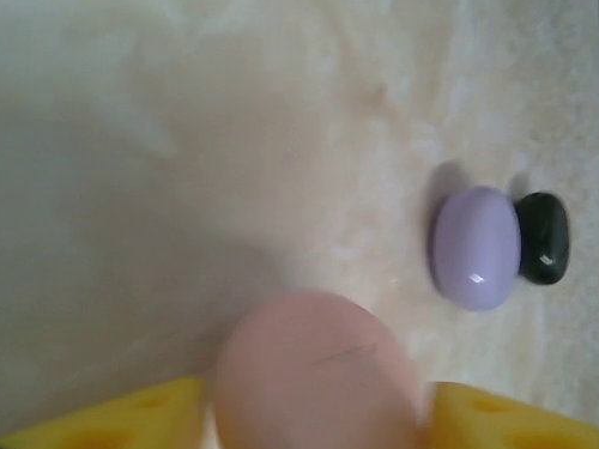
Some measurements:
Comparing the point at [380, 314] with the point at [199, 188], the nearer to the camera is the point at [199, 188].
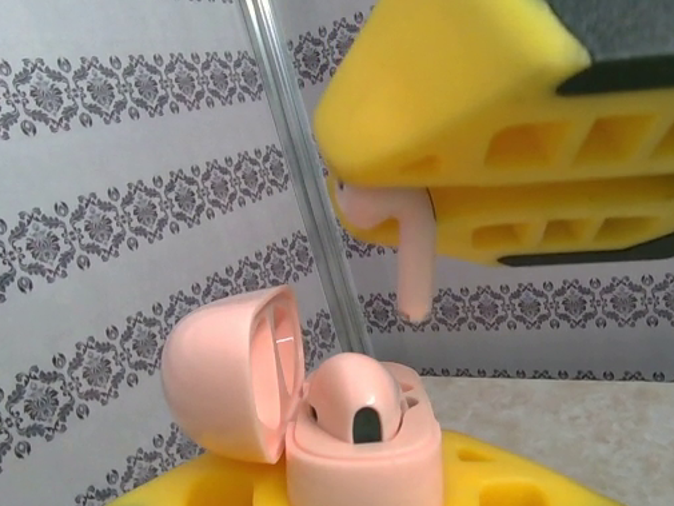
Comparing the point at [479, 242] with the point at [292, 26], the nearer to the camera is the point at [479, 242].
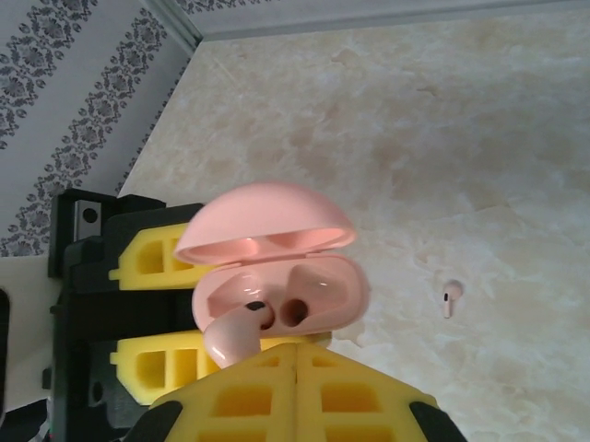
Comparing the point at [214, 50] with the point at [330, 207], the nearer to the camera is the point at [330, 207].
